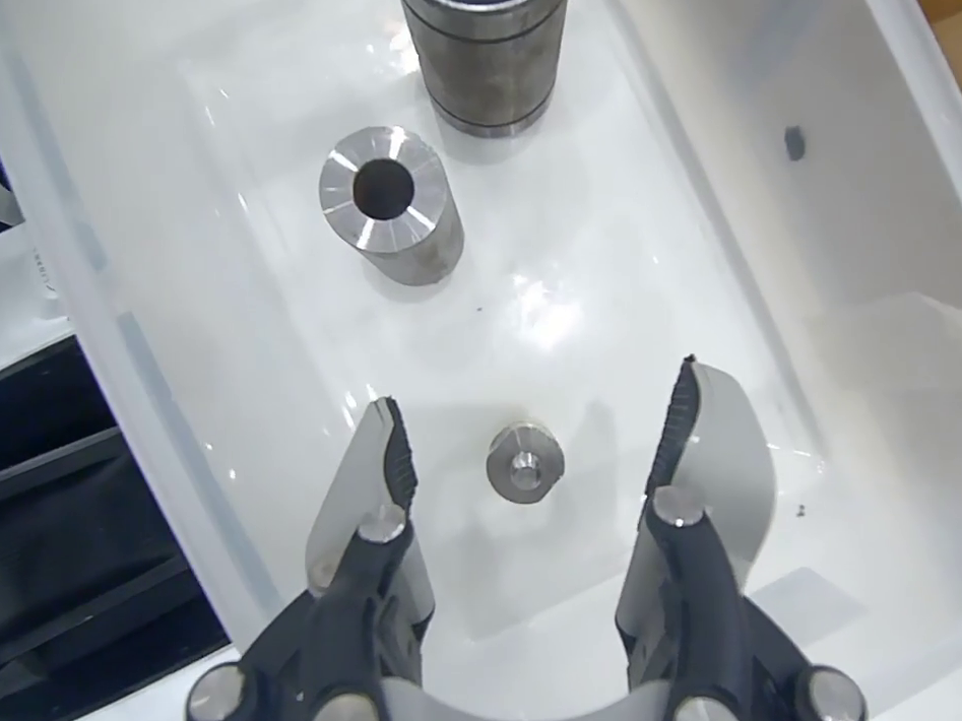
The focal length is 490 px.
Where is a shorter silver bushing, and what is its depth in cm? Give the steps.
Pixel: (386, 217)
Endpoints: (359, 250), (437, 155)
Span in the image = sqrt((437 - 359)**2 + (250 - 155)**2) = 123 px
Actual span ~ 3.6 cm
Depth = focal length * actual span / span in the image = 490 * 3.6 / 123 = 14.3 cm
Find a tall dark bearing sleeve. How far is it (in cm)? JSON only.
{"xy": [484, 6], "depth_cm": 12.2}
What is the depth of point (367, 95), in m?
0.189
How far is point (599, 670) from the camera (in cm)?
20.6
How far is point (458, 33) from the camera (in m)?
0.130
